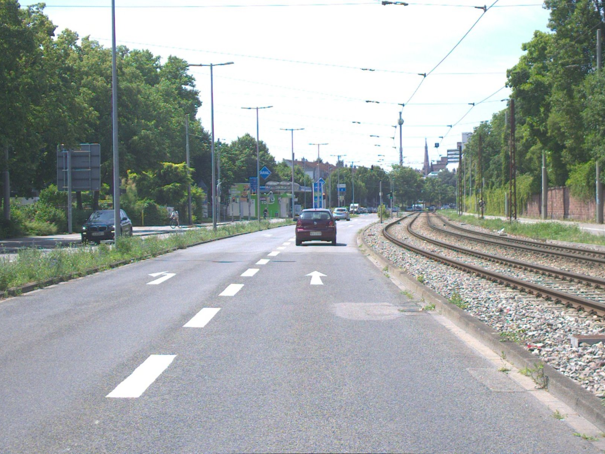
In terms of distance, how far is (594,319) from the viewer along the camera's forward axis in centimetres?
1567

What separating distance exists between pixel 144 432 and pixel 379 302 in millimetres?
12255

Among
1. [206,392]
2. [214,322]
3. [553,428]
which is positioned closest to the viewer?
[553,428]

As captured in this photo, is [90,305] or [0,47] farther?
[0,47]

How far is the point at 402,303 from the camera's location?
20392 millimetres

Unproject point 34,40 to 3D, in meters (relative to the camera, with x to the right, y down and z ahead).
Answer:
(-13.14, -9.08, 63.56)

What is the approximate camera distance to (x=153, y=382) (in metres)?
11.3

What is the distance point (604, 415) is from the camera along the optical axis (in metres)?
8.91

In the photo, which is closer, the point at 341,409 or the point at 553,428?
the point at 553,428

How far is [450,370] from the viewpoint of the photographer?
12.0m

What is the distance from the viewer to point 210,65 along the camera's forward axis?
6544 cm

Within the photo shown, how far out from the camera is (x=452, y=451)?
8.01 metres

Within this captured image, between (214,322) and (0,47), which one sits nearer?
(214,322)

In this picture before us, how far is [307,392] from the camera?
10.7 metres

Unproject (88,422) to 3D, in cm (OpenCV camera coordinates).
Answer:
(-151, 137, 918)

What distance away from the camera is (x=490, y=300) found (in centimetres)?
1953

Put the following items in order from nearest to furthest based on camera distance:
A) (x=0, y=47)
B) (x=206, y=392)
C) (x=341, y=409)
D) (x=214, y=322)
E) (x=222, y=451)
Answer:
(x=222, y=451) < (x=341, y=409) < (x=206, y=392) < (x=214, y=322) < (x=0, y=47)

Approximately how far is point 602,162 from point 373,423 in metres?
67.6

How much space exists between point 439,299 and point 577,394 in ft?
33.5

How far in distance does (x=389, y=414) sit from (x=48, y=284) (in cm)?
1553

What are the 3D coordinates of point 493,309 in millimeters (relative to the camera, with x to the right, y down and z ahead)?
(2689, 1148, 18206)

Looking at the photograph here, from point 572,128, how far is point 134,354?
61598mm

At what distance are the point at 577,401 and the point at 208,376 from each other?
358cm
